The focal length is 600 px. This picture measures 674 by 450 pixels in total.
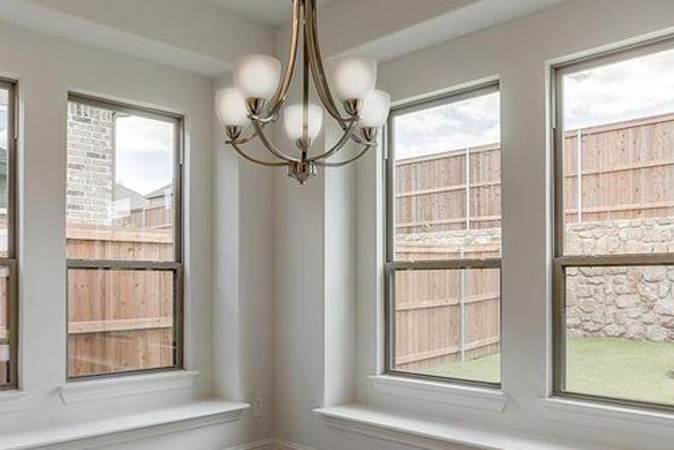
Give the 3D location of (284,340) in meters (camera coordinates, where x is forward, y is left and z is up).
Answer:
(4.30, 0.39, -0.85)

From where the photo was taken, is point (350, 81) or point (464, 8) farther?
point (464, 8)

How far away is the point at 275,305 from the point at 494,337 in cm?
162

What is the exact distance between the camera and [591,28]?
3.35 metres

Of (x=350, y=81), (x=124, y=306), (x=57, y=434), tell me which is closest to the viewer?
(x=350, y=81)

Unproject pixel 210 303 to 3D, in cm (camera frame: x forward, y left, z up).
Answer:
(433, 94, -59)

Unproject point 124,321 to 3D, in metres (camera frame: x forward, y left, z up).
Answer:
(3.87, 1.43, -0.65)

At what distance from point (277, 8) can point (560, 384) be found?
2.97 m

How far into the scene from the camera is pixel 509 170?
3.57 metres

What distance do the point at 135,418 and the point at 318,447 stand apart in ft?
4.12

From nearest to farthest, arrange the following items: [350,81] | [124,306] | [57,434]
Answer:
[350,81] → [57,434] → [124,306]

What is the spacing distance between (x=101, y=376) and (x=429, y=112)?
2750 millimetres

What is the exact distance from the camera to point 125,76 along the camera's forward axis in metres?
3.97

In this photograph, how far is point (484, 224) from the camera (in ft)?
12.3

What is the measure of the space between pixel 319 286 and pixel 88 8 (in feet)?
7.12

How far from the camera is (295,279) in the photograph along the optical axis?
427 centimetres

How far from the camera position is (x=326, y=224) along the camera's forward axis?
162 inches

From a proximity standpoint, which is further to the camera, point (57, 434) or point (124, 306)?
point (124, 306)

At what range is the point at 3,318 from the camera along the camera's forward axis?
3.32 metres

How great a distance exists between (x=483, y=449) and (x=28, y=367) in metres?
2.62

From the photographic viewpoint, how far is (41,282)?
341cm

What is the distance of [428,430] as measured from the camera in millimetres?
3415

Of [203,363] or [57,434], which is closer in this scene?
[57,434]
